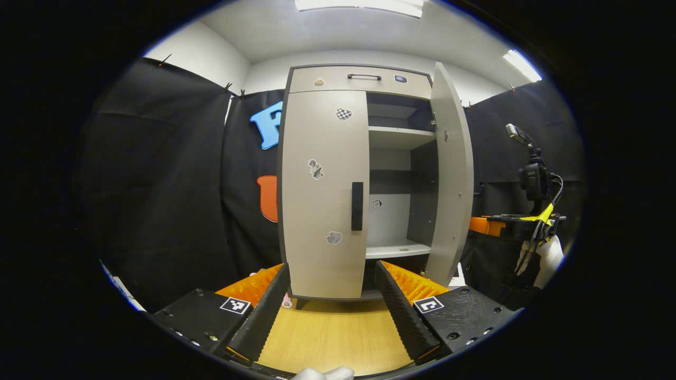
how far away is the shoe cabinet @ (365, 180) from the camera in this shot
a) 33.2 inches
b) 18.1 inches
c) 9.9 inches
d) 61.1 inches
b
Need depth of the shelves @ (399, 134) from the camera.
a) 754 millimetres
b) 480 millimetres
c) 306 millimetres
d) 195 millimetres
b
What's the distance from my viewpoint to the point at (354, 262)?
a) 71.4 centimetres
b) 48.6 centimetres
b
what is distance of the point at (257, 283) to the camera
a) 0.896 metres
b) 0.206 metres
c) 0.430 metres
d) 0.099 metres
d
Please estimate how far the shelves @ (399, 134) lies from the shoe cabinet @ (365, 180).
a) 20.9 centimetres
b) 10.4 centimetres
a
